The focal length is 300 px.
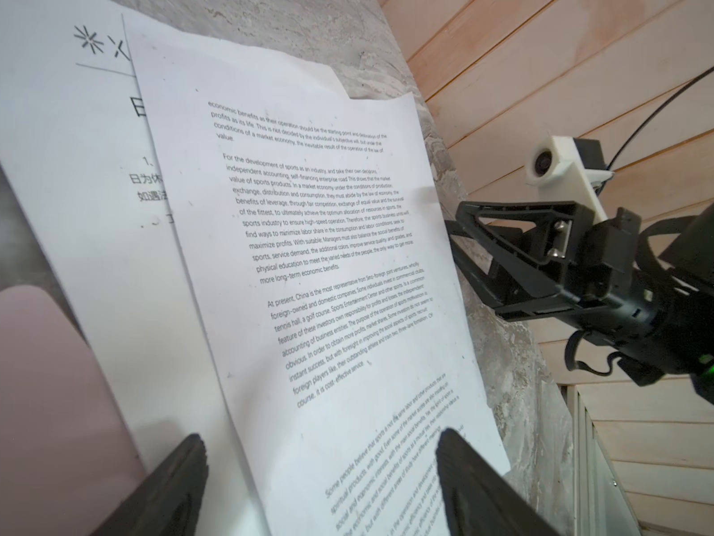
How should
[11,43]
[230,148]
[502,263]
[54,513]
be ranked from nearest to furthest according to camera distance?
[54,513]
[11,43]
[230,148]
[502,263]

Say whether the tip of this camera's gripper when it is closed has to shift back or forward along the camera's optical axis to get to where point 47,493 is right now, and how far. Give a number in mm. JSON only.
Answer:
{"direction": "back", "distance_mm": 20}

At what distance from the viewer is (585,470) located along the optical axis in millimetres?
442

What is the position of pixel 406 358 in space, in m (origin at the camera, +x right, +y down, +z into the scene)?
(0.033, 0.059, 0.213)

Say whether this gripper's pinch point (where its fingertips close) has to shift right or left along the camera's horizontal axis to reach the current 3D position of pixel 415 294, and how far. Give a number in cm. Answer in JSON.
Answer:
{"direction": "right", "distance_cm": 5.7}

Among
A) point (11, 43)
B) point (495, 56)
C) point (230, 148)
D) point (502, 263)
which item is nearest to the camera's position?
point (11, 43)

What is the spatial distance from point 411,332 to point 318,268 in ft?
0.299

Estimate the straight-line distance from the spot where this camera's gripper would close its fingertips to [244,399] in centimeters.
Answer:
4.6

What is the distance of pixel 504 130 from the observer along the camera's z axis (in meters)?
0.419

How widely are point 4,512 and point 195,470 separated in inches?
1.90

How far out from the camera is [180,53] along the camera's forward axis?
144 mm

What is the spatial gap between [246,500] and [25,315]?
0.097 m

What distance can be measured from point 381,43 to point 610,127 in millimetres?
270

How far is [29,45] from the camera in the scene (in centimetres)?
9.7

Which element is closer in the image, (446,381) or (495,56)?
(446,381)

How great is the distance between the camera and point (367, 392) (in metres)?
0.176

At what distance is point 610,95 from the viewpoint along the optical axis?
36.5 centimetres

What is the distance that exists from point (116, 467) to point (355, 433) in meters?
0.109

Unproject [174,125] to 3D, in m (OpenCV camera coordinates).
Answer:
(-0.085, -0.062, 0.131)

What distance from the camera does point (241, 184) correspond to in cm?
14.9

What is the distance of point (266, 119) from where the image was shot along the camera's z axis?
0.175m

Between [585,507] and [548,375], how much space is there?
0.144 m

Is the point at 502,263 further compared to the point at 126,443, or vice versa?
the point at 502,263

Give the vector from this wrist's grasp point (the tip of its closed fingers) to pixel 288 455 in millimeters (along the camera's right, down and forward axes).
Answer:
(-18, 25, 37)

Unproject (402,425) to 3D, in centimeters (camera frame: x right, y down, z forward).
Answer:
(2.7, 9.2, 19.1)

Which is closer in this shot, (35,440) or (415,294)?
(35,440)

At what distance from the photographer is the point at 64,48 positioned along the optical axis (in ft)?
0.346
